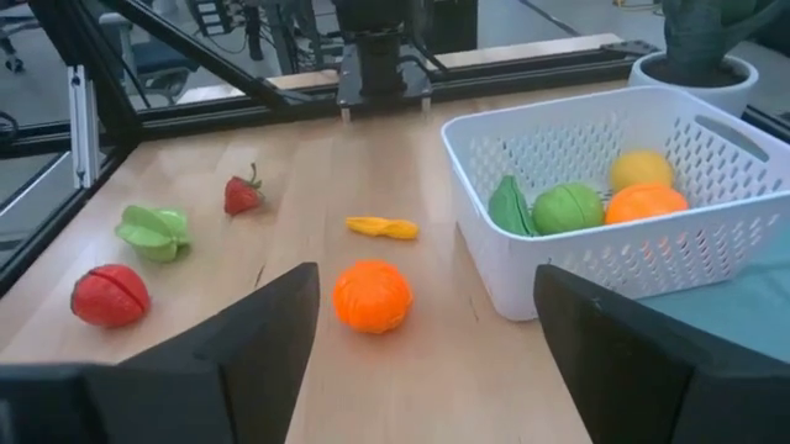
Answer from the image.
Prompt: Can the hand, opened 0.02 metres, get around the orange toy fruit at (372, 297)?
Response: No

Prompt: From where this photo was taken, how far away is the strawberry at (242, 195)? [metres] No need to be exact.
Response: 0.39 metres

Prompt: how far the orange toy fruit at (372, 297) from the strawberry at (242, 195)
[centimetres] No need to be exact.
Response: 20 centimetres

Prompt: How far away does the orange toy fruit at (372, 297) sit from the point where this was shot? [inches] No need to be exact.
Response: 10 inches

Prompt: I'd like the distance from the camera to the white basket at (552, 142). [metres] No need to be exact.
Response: 0.34 metres

